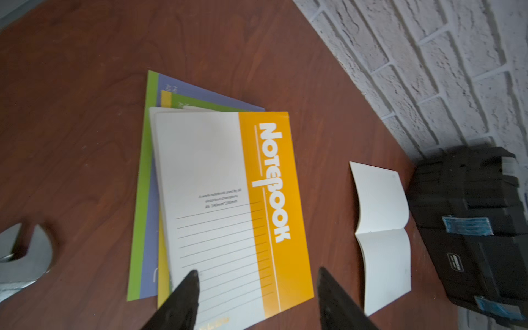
the yellow-and-white notebook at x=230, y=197 forward distance from tips along the gripper's pointing direction ... 10.0 cm
the yellow-and-white notebook lateral side relative to the gripper ... left
